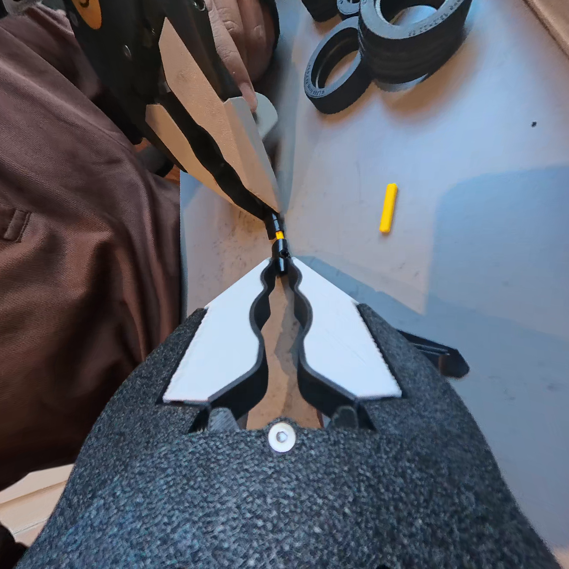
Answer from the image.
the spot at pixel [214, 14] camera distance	127 mm
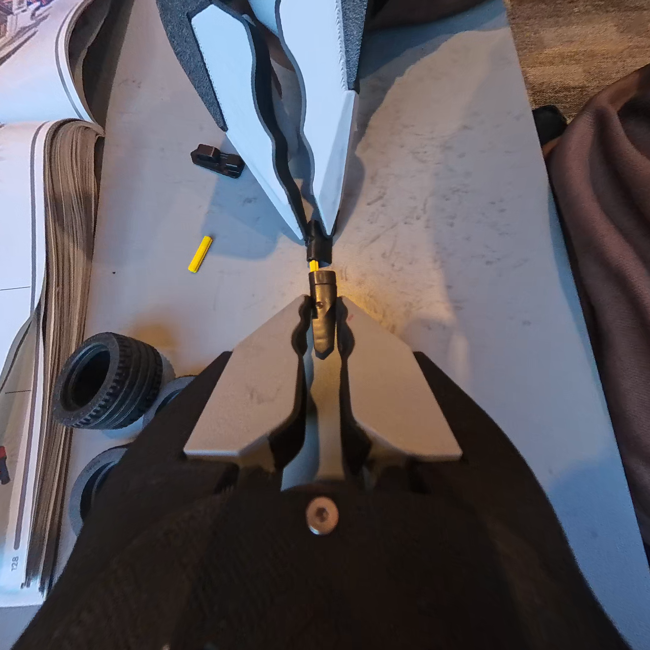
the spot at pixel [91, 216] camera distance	171 mm
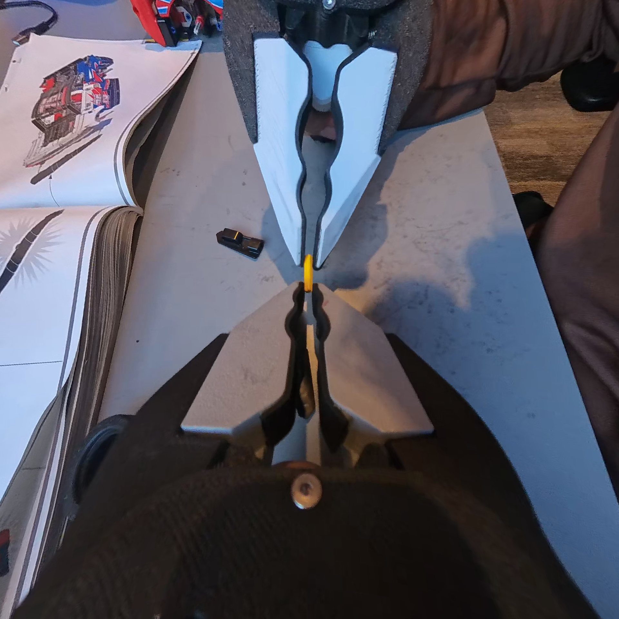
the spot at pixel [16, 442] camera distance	131 mm
